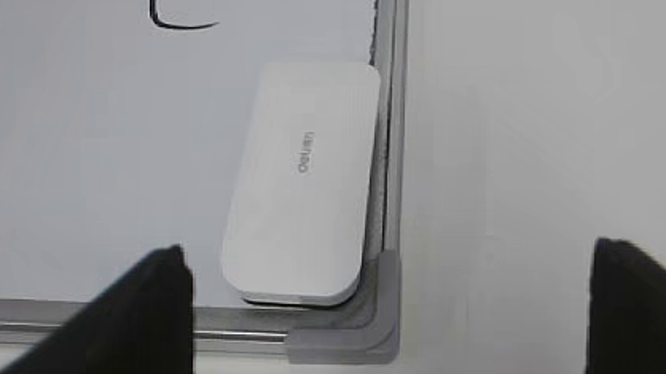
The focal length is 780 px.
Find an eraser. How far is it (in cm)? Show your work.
Position in the image: (303, 180)
Edge pixels: (238, 174), (368, 190)
Size in pixels = sqrt((368 - 238)^2 + (190 - 174)^2) = 131 px
Real size: about 6.0 cm
Depth = focal length * real size / size in pixels = 780 * 6.0 / 131 = 35.7 cm
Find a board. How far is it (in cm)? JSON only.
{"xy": [42, 131], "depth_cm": 40.3}
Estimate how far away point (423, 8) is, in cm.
46.8
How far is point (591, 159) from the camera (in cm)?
40.1
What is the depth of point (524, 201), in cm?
38.6
